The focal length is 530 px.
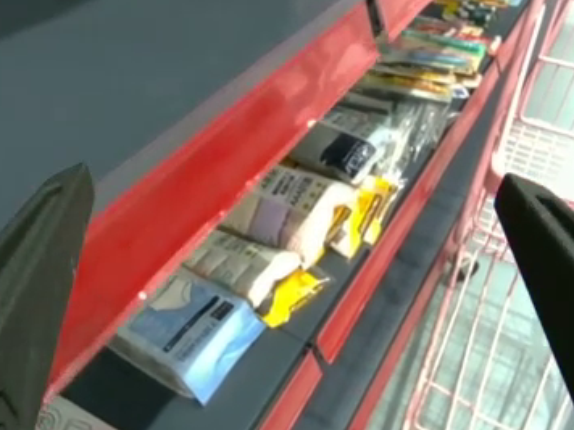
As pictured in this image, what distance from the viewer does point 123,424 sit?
0.575m

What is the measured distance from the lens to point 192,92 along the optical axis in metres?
0.257

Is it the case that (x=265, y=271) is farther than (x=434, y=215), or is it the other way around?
(x=434, y=215)

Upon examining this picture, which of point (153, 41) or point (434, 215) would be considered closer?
point (153, 41)

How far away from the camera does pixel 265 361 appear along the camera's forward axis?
2.096 feet

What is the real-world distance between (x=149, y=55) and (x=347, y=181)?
509 mm

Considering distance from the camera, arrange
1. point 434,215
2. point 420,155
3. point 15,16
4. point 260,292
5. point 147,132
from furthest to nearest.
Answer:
point 434,215 > point 420,155 > point 260,292 > point 15,16 > point 147,132

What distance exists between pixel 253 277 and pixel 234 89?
17.16 inches

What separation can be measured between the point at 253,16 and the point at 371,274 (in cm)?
52.1

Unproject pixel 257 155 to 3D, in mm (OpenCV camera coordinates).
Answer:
(-16, -30, 265)

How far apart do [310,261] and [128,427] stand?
30.4 cm

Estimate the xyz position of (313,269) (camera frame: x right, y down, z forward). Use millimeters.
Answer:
(31, 74, 737)

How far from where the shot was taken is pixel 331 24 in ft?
1.080

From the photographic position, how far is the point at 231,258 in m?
0.703

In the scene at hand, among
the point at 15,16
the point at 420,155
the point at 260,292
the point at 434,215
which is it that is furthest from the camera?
the point at 434,215

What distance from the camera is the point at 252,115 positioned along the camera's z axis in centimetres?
26.3

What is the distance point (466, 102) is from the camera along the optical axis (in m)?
1.079

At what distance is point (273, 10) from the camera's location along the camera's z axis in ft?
1.089

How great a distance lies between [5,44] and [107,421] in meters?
0.425

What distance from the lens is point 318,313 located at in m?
0.694

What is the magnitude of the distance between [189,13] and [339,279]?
476 millimetres

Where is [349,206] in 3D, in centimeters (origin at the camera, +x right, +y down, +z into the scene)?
(8.2, -1.2, 76.4)

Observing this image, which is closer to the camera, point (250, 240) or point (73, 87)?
point (73, 87)
